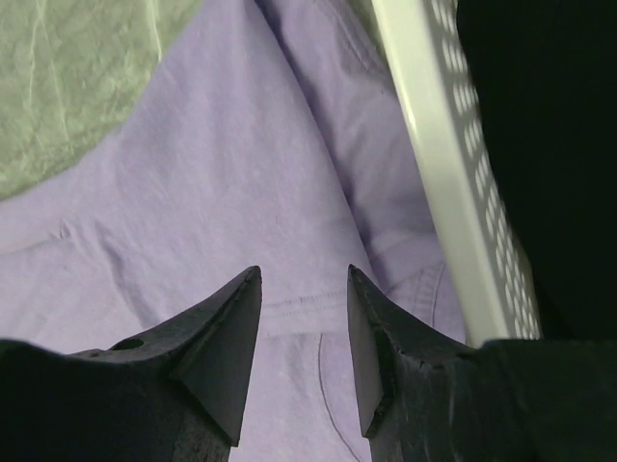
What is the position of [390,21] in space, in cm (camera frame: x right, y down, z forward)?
(1.5, -4.3, 7.7)

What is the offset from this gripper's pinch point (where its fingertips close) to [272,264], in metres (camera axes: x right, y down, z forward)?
(-0.019, 0.001, 0.061)

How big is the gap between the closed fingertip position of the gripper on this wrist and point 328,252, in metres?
0.049

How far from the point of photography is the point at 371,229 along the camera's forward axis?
0.186 metres

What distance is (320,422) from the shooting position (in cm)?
23.6

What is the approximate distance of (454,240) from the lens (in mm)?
89

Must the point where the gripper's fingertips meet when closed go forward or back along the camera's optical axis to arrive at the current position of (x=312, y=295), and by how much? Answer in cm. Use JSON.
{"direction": "forward", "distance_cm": 5.9}

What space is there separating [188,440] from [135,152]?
18.0cm

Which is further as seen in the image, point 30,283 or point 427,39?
point 30,283

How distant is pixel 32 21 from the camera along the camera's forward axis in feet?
0.686

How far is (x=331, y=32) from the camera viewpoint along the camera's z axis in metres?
0.163

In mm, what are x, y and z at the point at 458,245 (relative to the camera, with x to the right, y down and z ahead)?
(33, 4, 89)

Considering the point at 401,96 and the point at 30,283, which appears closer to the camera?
the point at 401,96

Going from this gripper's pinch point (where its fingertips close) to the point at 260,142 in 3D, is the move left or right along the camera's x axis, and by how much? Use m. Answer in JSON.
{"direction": "left", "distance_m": 0.022}

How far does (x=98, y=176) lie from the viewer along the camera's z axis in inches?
9.00

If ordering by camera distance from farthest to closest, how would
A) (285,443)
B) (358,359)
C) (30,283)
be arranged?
(30,283), (285,443), (358,359)

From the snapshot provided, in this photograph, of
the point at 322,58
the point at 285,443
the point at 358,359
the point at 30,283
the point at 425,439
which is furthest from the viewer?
the point at 30,283

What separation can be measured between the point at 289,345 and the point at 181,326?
145mm

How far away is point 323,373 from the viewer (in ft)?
0.731

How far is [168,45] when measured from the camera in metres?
0.189

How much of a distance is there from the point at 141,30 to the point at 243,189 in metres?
0.095

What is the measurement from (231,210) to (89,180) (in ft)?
0.325

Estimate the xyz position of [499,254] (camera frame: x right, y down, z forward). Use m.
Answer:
(0.052, 0.007, 0.106)

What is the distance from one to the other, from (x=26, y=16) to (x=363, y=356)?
256mm

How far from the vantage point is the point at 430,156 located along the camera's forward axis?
0.084 meters

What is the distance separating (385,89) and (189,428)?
146 mm

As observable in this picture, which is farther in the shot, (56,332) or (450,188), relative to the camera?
(56,332)
